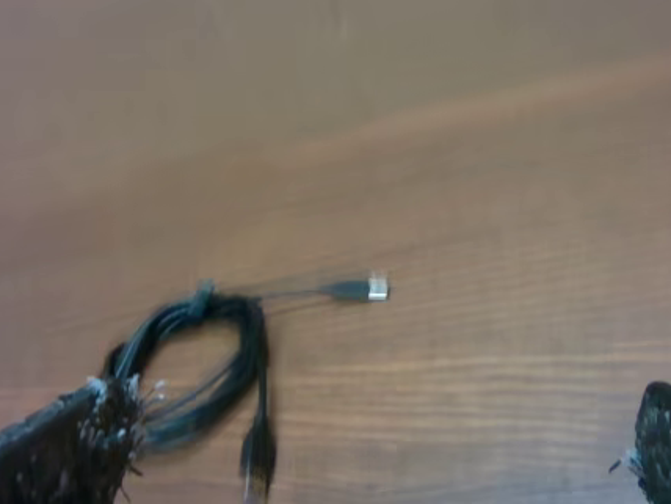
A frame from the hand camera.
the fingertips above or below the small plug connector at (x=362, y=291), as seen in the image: below
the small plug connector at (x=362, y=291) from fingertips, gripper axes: left: 2.2 centimetres; down: 12.5 centimetres; forward: 23.5 centimetres
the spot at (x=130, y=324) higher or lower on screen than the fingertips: higher
